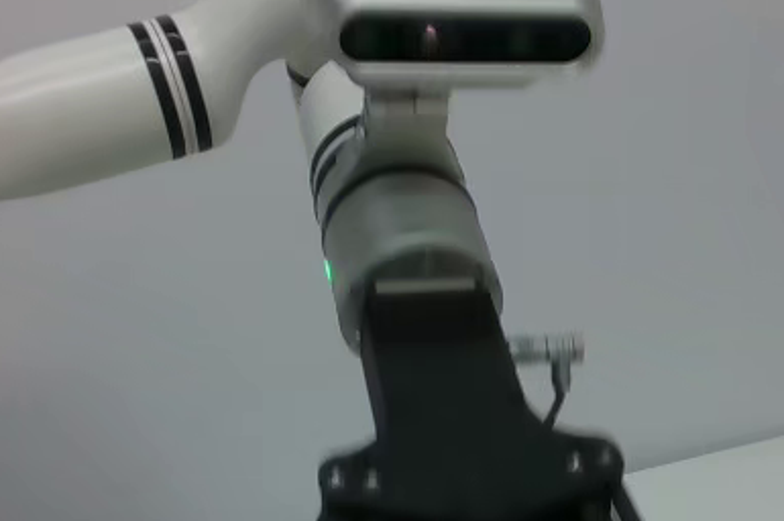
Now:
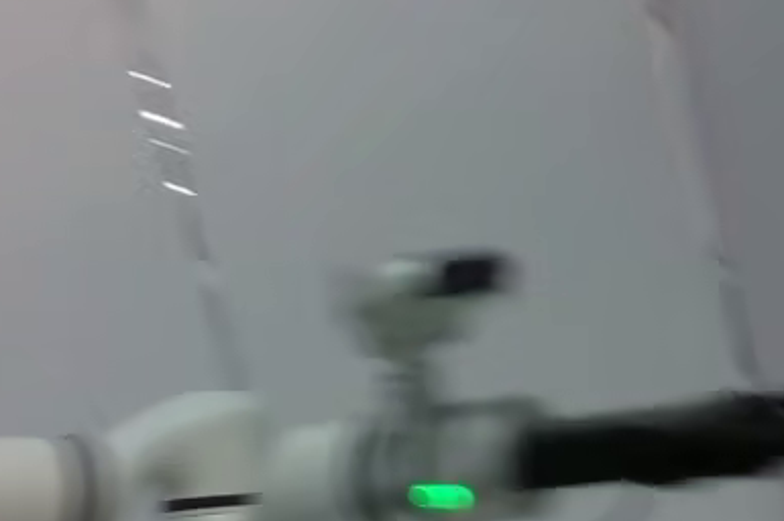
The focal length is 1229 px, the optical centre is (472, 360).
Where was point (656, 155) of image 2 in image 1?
out of view
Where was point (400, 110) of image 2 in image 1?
out of view
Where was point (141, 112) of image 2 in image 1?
out of view
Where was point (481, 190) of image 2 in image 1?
out of view
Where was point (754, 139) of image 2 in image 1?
out of view
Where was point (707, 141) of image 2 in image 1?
out of view
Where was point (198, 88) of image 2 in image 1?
out of view
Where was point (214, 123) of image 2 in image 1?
out of view
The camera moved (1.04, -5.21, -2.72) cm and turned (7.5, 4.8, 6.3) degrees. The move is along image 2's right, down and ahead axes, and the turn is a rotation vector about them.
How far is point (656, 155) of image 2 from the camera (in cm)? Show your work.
Match in image 1: out of view, so can't triangulate
Estimated depth ≈ 100.3 cm
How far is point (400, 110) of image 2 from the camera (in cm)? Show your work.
Match in image 1: out of view, so can't triangulate
Estimated depth ≈ 95.0 cm
